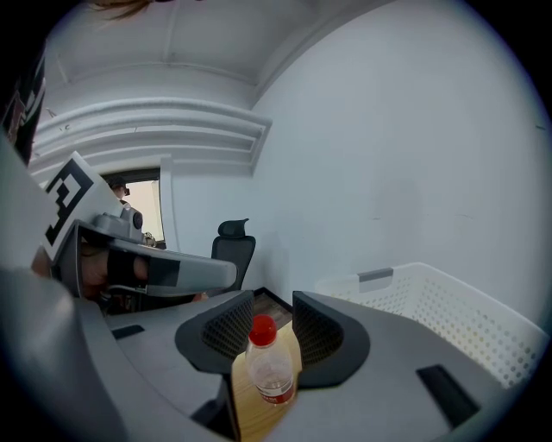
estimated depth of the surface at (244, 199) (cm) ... 147.0
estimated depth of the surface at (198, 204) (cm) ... 119.6
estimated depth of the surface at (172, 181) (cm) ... 102.9
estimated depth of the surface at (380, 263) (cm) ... 57.3
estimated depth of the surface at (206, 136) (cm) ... 113.0
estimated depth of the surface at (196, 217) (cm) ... 118.8
